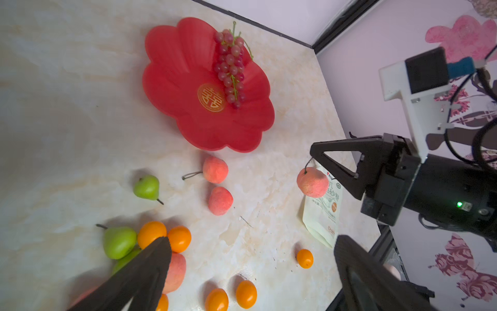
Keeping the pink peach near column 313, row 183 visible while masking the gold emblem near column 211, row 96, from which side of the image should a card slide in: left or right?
Left
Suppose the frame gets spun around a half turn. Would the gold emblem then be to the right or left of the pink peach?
Right
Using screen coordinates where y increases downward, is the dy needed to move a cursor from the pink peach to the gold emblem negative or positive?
Negative
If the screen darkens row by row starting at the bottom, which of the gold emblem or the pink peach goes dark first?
The pink peach
